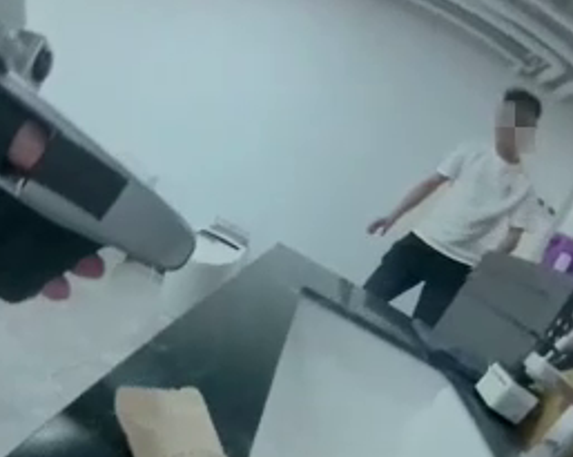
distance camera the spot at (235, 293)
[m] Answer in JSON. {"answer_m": 0.4}
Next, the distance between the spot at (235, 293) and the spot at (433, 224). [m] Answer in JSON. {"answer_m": 1.6}
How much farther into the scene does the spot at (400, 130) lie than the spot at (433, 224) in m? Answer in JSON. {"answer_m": 0.6}
